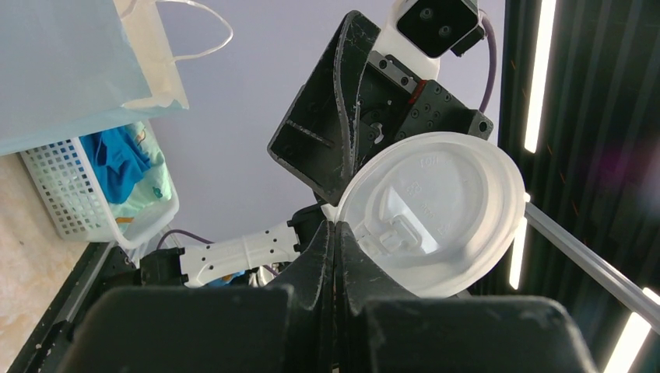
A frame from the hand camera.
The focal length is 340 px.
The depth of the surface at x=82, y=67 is 13 inches.
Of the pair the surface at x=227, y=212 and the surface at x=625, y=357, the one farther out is the surface at x=625, y=357.
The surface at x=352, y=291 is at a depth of 3 inches.
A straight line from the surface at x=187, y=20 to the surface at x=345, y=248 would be 28 inches long.
